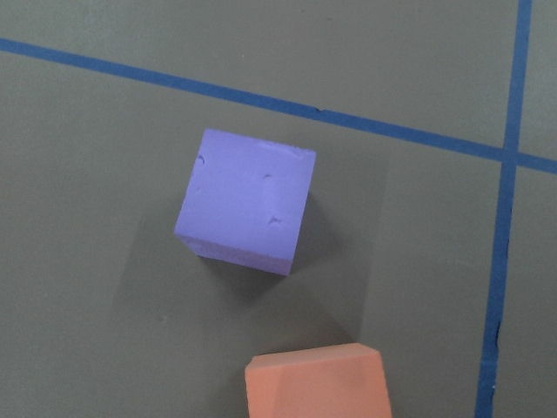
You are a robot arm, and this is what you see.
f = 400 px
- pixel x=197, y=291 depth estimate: 252 millimeters
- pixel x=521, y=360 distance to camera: 240 millimeters
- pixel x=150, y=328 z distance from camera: 246 millimeters
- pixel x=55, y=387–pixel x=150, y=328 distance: 64 millimeters
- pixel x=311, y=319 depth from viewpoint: 247 millimeters
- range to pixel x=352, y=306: 249 millimeters
